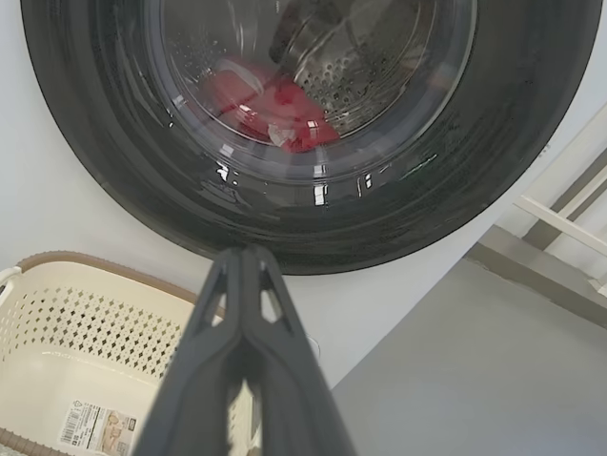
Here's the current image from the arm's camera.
### Where along the depth axis is the door at (76, 57), counting from the camera? Tell me briefly.
Looks like 0.361 metres.

### I'd like the distance from the camera to the surface at (314, 280). Tell me briefly.
It's roughly 0.555 metres from the lens.

### What distance separates the door at (76, 57) from the surface at (305, 44)? Tell me briefly.
About 0.212 metres.

### Find the real distance, not the image one, between the surface at (24, 227) and the surface at (538, 449). Tell me briefly.
Close to 0.962 metres.

### Depth reading at the surface at (175, 143)? Tell me briefly.
It's about 0.429 metres away.

### The surface at (381, 335) or the surface at (538, 449): which one is farther away from the camera? Tell me briefly.
The surface at (538, 449), I'd say.

